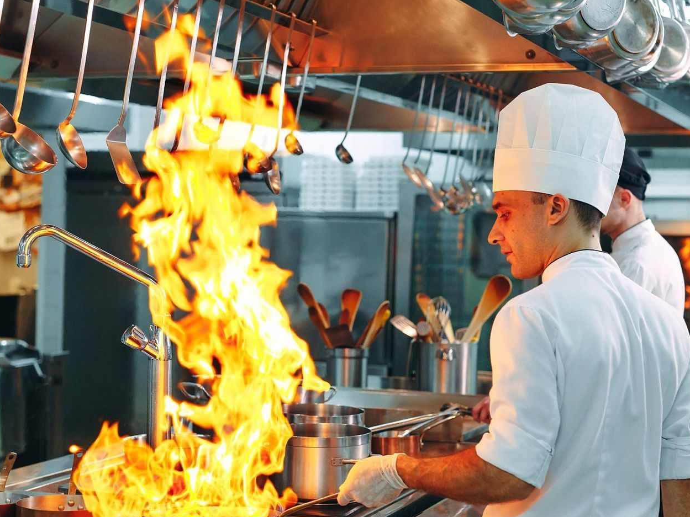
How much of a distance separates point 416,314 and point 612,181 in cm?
324

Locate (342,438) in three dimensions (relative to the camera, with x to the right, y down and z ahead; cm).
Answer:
(-1, 37, 227)

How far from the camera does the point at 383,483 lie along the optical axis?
2013 millimetres

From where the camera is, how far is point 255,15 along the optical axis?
2496mm

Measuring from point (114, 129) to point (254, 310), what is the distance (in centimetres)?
82

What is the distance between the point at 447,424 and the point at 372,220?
7.82ft

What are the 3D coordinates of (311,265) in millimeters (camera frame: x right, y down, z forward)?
(-163, 32, 5260)

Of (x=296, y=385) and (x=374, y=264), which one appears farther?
(x=374, y=264)

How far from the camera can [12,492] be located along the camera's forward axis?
2.14 metres

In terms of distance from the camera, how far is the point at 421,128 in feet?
16.1

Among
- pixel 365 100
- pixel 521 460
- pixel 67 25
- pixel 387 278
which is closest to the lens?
pixel 521 460

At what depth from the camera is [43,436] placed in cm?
525

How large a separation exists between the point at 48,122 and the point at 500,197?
2763mm

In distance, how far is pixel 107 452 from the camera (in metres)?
2.18

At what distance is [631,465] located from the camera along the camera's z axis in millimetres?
1881

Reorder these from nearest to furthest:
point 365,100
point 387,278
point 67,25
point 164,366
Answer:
point 164,366
point 67,25
point 365,100
point 387,278

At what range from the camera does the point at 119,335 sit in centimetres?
538

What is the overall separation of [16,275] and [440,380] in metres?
4.75

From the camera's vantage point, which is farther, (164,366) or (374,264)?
(374,264)

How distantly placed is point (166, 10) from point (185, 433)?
900 mm

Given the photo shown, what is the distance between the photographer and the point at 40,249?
5565 millimetres

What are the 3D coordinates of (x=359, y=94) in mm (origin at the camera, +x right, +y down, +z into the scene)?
(48, -537, 3557)

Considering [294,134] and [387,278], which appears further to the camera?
[387,278]
